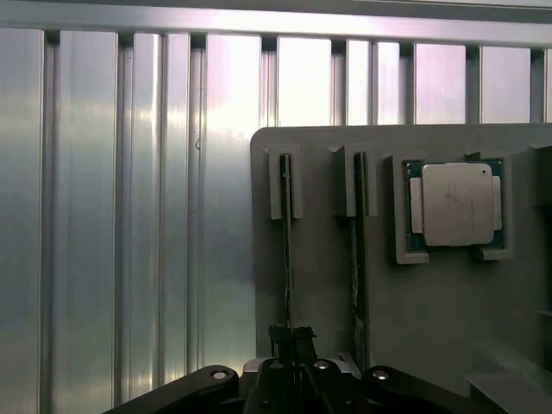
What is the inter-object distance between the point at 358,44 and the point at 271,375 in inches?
7.07

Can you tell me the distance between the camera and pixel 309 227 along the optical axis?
0.181 m

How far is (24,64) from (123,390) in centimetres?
18.8

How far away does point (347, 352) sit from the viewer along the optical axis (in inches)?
7.11

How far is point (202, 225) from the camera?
188mm

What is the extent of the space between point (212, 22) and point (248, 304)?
0.158 meters

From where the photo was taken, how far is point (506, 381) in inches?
7.23

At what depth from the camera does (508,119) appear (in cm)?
19.6

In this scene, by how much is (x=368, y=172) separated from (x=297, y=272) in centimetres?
6.3

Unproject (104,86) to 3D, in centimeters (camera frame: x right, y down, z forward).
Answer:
(-9.5, -6.9, 18.7)

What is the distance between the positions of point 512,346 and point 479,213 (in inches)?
3.19

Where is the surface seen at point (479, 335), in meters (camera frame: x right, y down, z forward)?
(0.114, 0.069, 0.187)

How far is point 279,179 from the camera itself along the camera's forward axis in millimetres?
165

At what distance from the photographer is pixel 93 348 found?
18.5cm

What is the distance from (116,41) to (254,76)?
0.080 m

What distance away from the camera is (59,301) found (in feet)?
0.604

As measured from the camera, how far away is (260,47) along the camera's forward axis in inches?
7.54

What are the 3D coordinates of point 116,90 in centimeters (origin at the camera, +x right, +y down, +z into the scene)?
(-8.8, -6.7, 18.8)
